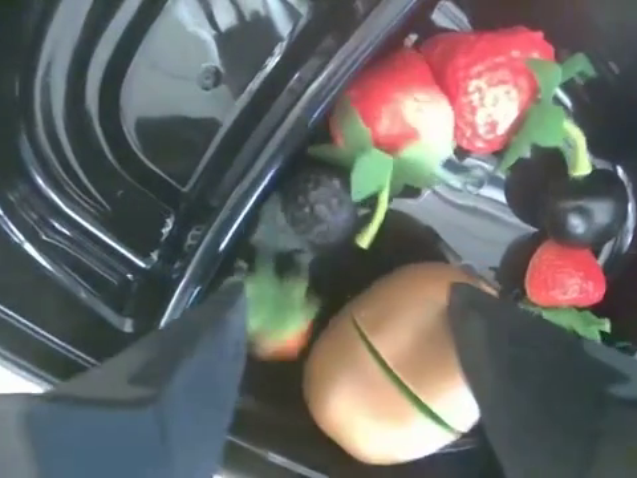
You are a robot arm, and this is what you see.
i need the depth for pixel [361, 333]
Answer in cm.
11.7
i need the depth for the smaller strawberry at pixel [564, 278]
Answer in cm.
13.3
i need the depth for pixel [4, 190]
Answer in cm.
11.2
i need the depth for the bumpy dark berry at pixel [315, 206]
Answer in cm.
10.8
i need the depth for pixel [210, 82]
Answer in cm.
12.4
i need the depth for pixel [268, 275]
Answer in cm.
12.2
